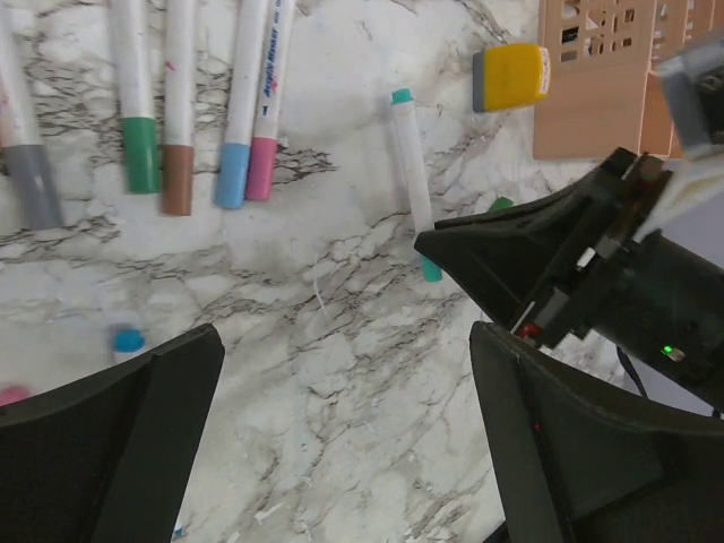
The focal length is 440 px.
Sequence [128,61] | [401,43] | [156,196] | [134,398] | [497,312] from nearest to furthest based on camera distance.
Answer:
[134,398] < [128,61] < [156,196] < [497,312] < [401,43]

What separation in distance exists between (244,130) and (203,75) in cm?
3.0

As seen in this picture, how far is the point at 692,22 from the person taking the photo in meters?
0.431

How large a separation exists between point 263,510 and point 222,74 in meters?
0.241

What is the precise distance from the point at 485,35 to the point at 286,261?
9.40 inches

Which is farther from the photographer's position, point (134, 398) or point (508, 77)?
point (508, 77)

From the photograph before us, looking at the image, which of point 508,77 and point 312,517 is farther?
point 508,77

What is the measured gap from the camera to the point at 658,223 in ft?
0.579

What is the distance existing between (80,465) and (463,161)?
315mm

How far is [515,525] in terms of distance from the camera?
0.109 m

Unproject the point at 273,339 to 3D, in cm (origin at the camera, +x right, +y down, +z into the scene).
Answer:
(-5.2, 3.5, 24.9)

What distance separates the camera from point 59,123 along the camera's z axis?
169mm

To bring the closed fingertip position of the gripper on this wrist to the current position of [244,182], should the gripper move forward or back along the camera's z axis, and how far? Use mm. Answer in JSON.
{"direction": "forward", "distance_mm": 67}

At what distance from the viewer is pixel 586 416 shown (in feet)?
0.242

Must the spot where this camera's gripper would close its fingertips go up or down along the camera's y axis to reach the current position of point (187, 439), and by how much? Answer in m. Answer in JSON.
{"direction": "down", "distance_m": 0.026}

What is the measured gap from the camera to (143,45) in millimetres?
176

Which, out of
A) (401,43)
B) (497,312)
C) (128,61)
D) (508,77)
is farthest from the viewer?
(508,77)

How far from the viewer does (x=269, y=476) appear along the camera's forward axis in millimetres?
261

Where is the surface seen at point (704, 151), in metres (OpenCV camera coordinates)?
(0.125, -0.047, 0.162)

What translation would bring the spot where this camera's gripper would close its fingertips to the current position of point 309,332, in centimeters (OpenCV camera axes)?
(-2.7, 1.4, 11.6)

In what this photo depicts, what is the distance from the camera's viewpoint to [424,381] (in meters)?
0.348

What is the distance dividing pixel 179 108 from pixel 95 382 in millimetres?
137

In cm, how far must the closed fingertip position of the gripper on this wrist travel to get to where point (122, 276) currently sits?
11.0

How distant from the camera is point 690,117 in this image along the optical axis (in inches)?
6.28

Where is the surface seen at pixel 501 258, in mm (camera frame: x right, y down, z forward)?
(75, -11, 245)

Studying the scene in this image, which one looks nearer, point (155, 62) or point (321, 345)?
point (155, 62)

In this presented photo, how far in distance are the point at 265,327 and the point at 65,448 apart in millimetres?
173
